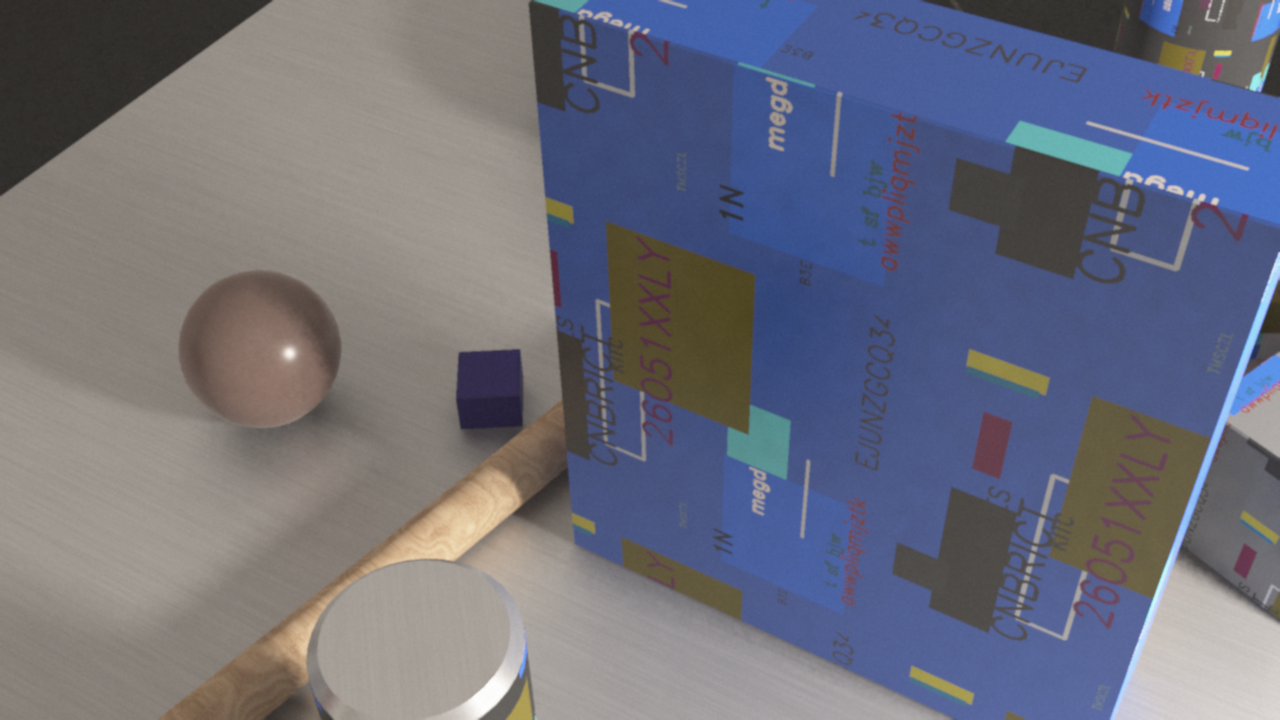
Find the distance between the surface at (255,485) and the camera. Tell me briefly.
=> It's 65.5 centimeters away.
Find the distance between the block at (490,389) and the camera. Tell me briefly.
=> It's 66.4 centimeters away.
Find the distance between the ball at (259,348) and the camera. Tell me briefly.
=> It's 63.1 centimeters away.
